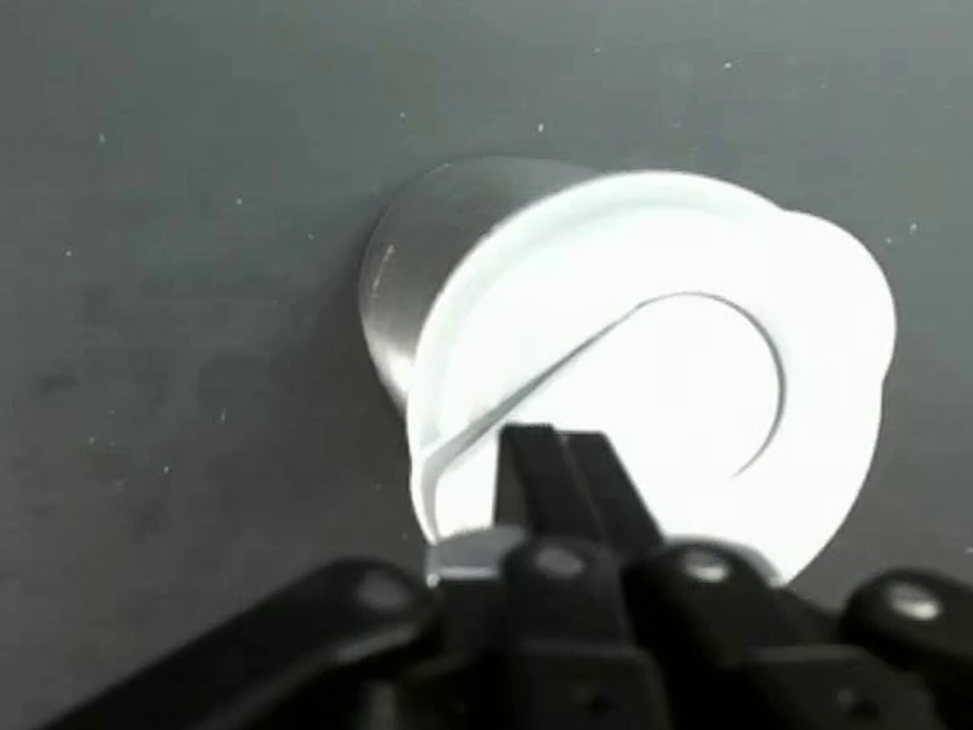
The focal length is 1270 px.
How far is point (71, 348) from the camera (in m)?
0.474
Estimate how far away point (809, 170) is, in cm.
46.4
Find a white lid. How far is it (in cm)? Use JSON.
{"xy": [721, 386], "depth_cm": 23.0}
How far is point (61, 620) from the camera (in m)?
0.493
